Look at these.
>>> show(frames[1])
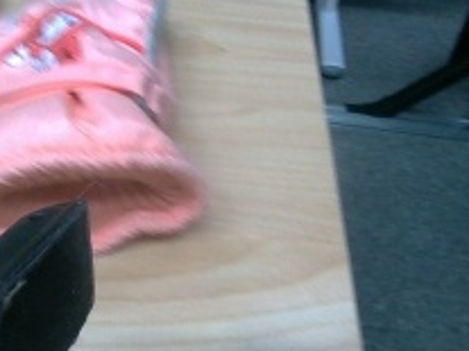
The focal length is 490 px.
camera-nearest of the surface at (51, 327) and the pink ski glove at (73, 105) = The surface at (51, 327).
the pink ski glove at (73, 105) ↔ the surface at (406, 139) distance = 117 centimetres.
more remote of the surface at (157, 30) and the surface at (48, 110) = The surface at (157, 30).
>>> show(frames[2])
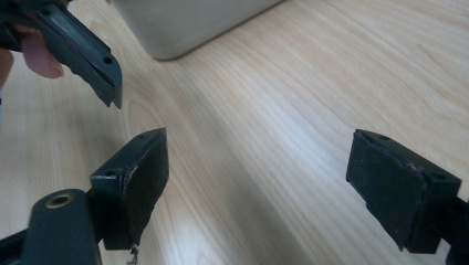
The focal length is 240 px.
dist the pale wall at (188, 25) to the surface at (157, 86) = 6 centimetres.
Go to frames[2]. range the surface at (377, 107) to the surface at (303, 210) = 9 centimetres.
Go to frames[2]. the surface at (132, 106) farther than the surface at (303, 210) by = 7 centimetres.
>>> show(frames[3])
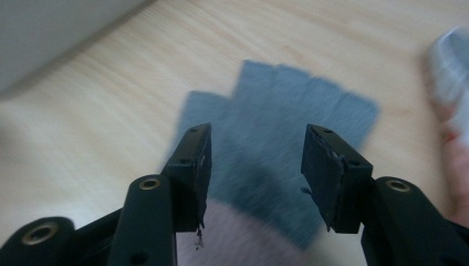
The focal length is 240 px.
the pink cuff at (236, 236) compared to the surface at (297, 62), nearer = The pink cuff at (236, 236).
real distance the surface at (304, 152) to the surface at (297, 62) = 10 centimetres.
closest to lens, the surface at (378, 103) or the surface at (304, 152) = The surface at (304, 152).
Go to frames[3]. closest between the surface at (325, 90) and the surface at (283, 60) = The surface at (325, 90).
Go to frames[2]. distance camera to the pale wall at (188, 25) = 22 centimetres.
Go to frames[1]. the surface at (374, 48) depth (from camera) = 157 centimetres.
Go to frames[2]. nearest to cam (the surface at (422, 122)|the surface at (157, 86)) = The surface at (422, 122).
